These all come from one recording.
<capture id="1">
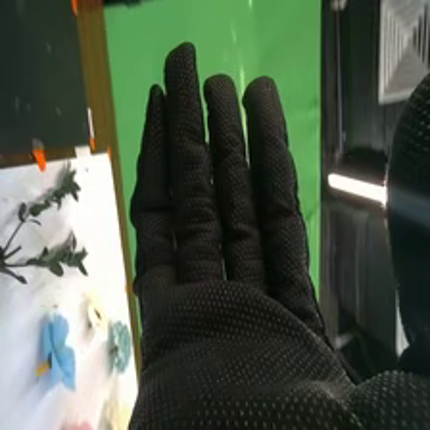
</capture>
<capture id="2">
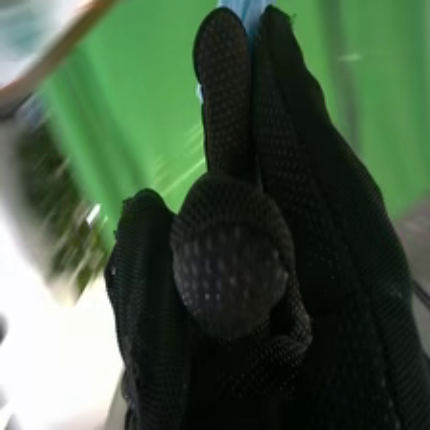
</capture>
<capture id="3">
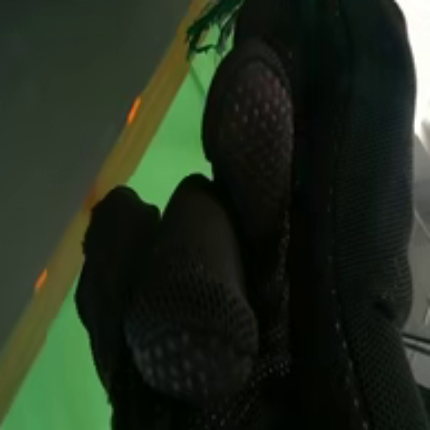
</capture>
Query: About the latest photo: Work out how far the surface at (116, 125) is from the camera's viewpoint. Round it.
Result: 29 cm
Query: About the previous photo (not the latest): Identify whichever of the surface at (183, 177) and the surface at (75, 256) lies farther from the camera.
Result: The surface at (75, 256)
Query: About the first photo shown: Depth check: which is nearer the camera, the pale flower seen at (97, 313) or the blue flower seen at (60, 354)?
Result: The blue flower
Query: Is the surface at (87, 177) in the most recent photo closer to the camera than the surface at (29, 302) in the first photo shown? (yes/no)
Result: No
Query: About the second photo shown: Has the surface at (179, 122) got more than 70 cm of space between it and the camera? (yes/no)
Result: Yes
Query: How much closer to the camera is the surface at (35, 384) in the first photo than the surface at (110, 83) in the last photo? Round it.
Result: 5 cm
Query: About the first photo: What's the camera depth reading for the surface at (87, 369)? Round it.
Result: 28 cm
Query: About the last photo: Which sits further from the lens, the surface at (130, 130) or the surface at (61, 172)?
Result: The surface at (130, 130)
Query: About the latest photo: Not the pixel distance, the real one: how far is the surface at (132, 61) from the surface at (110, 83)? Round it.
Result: 3 cm
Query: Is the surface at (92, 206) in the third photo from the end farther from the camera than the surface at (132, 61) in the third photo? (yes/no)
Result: Yes
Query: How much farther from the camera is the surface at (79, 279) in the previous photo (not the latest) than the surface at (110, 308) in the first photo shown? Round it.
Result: 234 cm
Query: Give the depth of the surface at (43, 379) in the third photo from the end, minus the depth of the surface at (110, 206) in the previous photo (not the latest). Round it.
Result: -108 cm
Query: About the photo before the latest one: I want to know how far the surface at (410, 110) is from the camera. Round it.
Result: 118 cm
